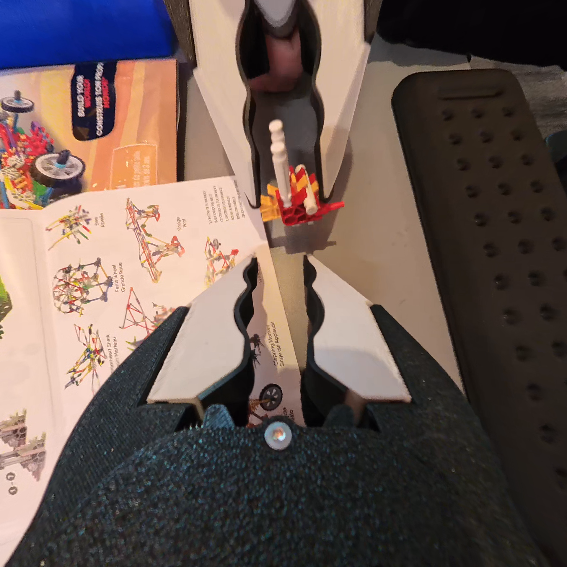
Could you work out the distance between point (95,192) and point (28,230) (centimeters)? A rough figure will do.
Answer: 5 cm
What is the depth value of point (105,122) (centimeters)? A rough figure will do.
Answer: 18 cm
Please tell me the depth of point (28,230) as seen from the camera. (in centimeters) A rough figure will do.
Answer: 15 cm
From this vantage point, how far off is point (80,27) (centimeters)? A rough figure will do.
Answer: 18 cm
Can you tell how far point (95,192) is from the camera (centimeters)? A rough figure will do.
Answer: 16 cm
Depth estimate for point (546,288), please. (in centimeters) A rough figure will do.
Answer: 15 cm
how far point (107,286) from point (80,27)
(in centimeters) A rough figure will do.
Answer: 20 cm
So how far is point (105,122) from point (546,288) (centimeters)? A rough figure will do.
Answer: 32 cm
